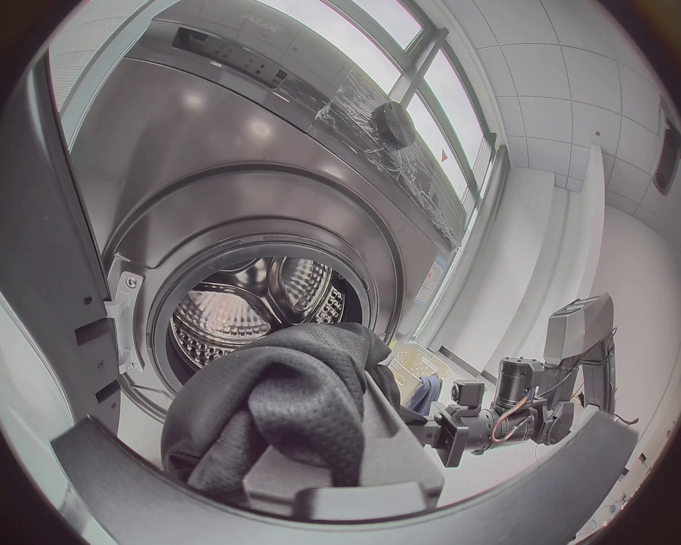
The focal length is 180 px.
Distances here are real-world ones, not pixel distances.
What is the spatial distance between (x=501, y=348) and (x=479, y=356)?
0.35 meters

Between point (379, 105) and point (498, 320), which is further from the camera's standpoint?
point (498, 320)

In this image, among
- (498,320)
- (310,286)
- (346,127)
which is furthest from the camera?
(498,320)

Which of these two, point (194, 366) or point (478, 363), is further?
point (478, 363)

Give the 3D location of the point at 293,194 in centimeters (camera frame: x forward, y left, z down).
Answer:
(17.5, 4.7, -7.9)

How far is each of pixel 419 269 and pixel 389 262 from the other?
8.1cm

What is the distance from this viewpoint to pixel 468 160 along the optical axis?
1512 mm

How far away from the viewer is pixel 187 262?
0.14 m

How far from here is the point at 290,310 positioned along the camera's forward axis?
575 mm

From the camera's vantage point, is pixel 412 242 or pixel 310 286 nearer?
pixel 412 242

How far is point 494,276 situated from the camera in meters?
1.73

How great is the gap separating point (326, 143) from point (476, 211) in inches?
95.17

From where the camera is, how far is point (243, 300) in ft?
1.55

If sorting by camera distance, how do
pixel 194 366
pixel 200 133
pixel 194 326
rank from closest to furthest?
pixel 200 133
pixel 194 366
pixel 194 326

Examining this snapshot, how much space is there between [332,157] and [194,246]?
0.16 metres

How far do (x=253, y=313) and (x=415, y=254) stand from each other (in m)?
0.46

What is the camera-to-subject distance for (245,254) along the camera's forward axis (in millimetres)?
168

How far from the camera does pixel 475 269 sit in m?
1.89

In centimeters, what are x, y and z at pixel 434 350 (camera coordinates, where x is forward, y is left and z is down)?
(201.5, -117.0, 96.8)

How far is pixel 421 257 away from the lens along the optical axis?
31.1 cm

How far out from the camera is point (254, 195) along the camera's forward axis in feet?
0.51

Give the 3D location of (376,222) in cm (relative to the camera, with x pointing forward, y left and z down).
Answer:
(23.7, -4.9, -6.6)

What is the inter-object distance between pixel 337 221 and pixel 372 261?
0.281 feet
